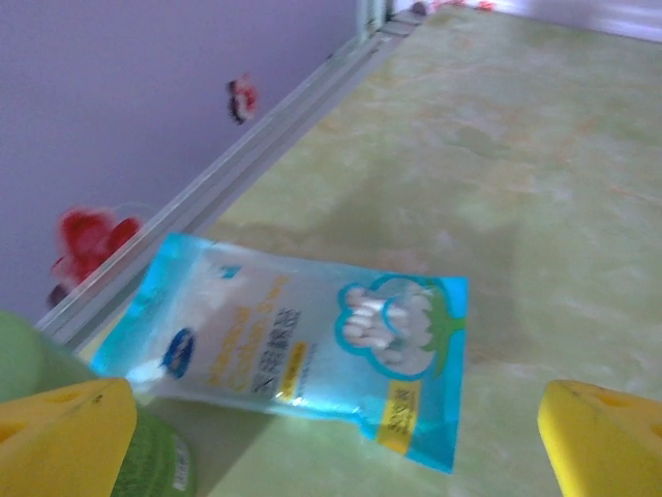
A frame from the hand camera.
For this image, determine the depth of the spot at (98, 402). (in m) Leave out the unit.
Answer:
0.082
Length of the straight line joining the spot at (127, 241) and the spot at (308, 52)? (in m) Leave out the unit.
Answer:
0.261
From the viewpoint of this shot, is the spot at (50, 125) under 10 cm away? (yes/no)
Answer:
no
